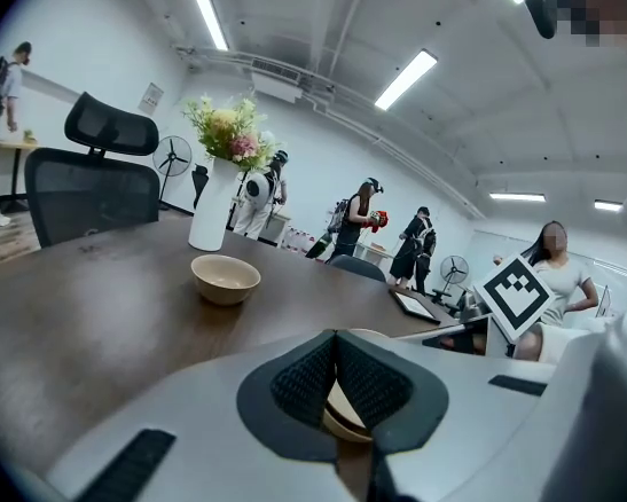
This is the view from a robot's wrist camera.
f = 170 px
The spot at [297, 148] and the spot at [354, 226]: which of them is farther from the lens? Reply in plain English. I think the spot at [297, 148].
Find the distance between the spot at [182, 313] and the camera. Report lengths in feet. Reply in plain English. I'd estimate 0.7 ft.
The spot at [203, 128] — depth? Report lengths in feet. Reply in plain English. Roughly 1.0 ft.
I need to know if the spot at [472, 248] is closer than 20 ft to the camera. Yes
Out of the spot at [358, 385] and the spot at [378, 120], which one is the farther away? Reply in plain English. I think the spot at [378, 120].
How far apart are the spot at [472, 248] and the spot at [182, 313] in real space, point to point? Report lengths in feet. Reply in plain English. Approximately 18.0 ft.
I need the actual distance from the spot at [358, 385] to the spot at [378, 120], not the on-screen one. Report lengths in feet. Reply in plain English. ~13.2 ft
